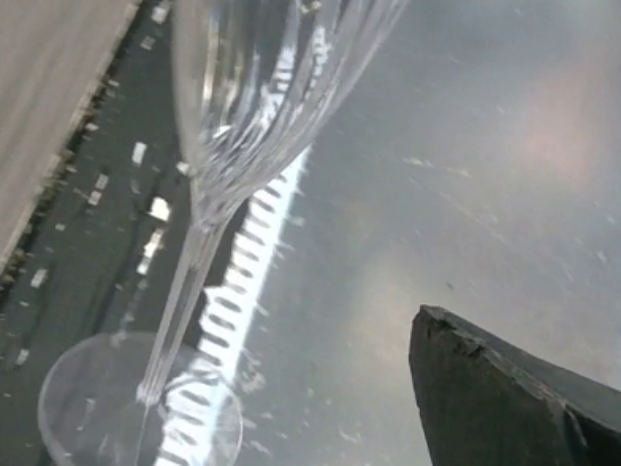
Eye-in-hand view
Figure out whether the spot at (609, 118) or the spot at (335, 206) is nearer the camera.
spot at (335, 206)
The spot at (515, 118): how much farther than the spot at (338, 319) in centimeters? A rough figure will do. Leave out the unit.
13
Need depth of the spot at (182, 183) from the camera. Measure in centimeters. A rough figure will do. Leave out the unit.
39
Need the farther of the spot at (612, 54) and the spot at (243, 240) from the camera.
spot at (612, 54)
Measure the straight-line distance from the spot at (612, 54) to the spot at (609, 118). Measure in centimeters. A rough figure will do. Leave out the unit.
7
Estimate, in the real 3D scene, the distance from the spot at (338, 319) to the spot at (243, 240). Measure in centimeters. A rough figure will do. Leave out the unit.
8
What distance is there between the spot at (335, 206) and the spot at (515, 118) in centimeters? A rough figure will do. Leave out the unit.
20
